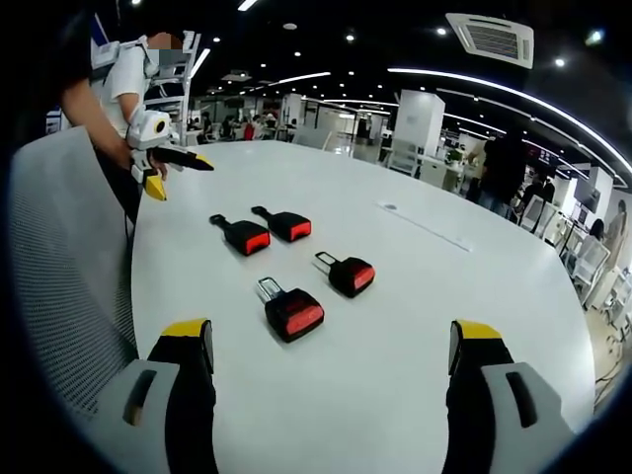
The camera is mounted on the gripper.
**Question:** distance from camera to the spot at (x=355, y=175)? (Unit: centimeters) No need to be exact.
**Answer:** 100 cm

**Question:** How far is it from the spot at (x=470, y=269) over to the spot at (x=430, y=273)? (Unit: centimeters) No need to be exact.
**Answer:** 14 cm

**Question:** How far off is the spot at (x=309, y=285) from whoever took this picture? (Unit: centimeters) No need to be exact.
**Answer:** 29 cm

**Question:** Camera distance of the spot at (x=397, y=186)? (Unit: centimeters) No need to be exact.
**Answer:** 96 cm

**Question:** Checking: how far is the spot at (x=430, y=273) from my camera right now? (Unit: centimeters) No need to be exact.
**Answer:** 35 cm

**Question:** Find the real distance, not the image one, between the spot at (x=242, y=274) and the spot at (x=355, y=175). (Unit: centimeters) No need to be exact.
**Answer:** 85 cm

